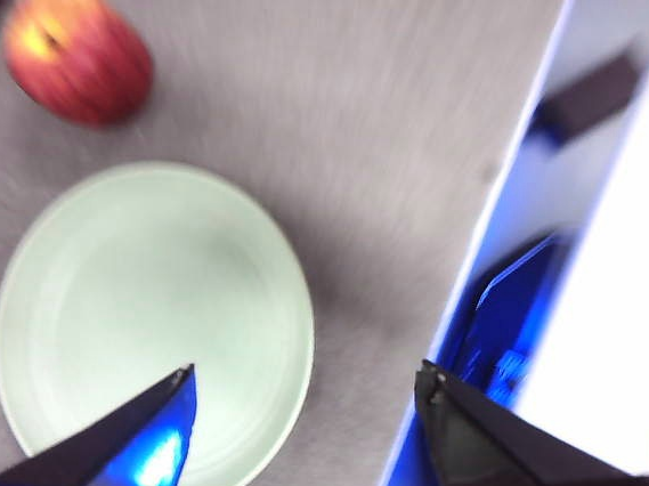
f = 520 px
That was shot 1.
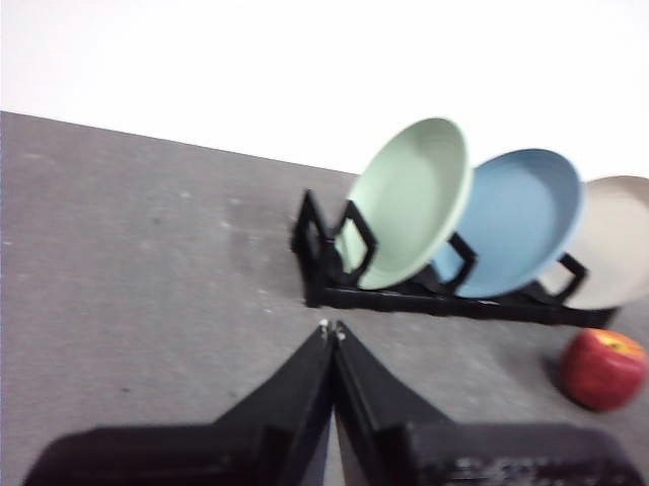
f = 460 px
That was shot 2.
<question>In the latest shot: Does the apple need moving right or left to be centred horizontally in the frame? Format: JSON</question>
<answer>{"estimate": "left"}</answer>
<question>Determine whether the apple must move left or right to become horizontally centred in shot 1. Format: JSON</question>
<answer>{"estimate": "right"}</answer>
